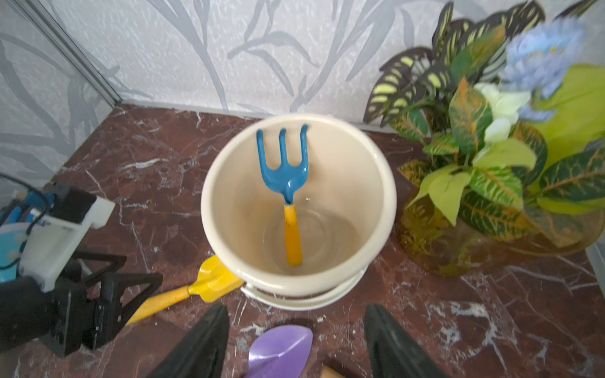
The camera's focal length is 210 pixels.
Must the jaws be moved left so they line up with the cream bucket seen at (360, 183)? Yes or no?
no

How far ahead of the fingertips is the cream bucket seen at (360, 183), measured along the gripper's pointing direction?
205 mm

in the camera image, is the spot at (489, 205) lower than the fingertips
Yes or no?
no

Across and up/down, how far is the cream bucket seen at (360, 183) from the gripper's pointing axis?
87 mm to the right; 35 mm down

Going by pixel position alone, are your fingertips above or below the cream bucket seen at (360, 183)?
below

